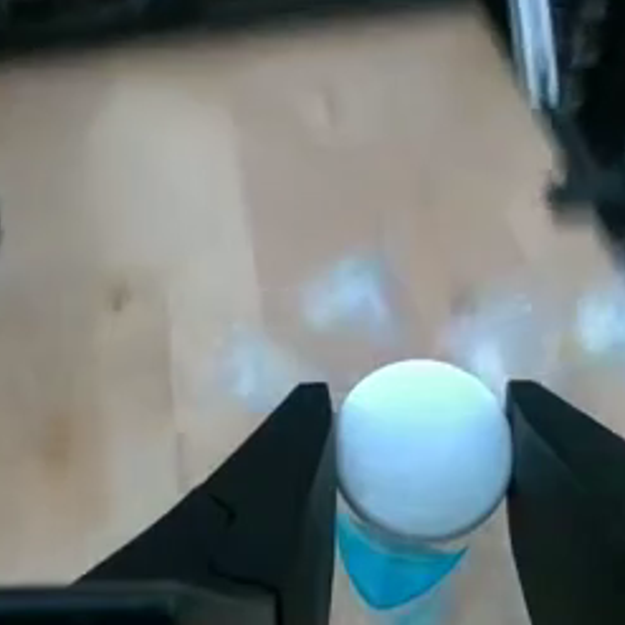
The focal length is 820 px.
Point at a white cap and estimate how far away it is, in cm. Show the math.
Position in the image: (421, 423)
Endpoints: (423, 360), (423, 540)
Apparent size = 540 − 360 = 180 px
Physical size ≈ 2.1 cm
Depth = focal length × physical size / apparent size = 820 × 2.1 / 180 = 9.6 cm
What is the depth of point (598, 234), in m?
0.45
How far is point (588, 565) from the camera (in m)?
0.07
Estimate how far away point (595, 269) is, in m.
0.43
